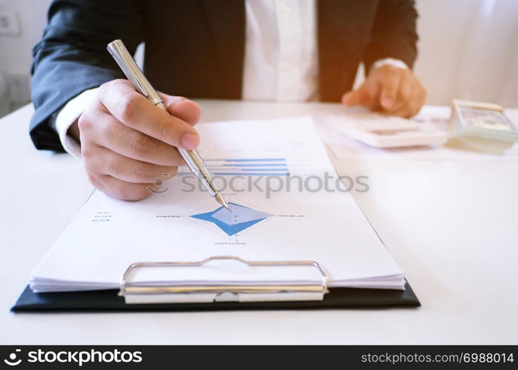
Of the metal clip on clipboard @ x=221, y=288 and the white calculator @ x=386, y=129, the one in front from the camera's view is the metal clip on clipboard.
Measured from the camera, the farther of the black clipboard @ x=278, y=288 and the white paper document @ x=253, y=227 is the white paper document.
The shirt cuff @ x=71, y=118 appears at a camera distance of 39.8 cm.
